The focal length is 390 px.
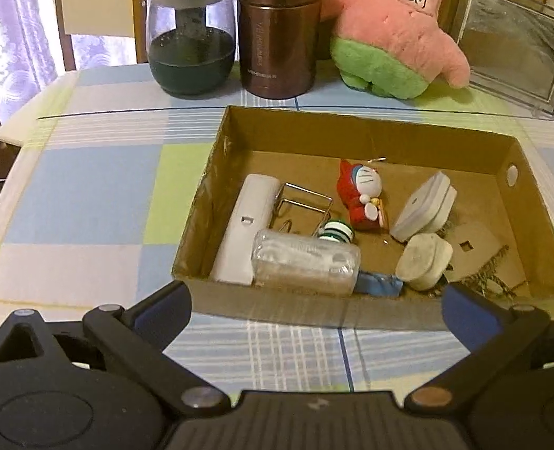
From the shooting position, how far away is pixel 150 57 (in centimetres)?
47.2

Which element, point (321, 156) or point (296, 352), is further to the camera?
point (321, 156)

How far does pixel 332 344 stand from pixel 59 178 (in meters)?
0.354

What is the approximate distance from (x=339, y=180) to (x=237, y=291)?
16.3 centimetres

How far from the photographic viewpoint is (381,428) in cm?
5.4

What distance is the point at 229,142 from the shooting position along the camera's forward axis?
41.8 centimetres

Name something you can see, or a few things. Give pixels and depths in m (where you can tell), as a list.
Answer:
- clear plastic case [307,266]
- wire clip [307,206]
- cardboard box [546,224]: 0.313 m

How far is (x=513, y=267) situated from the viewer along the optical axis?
13.72 inches

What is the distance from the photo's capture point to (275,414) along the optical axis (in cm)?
5.9

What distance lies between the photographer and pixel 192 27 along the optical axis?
1.440 ft

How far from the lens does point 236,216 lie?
375mm

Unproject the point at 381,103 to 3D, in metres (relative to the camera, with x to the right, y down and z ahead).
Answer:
(0.146, -0.171, 0.520)

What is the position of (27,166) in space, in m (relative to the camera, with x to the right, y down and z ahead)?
(-0.321, -0.066, 0.424)

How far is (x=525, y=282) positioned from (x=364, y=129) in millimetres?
238

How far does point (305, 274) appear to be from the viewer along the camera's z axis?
0.294 meters

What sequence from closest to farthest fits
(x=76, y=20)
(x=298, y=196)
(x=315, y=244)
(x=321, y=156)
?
1. (x=315, y=244)
2. (x=298, y=196)
3. (x=321, y=156)
4. (x=76, y=20)

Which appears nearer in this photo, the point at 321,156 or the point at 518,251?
the point at 518,251

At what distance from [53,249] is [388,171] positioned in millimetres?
377
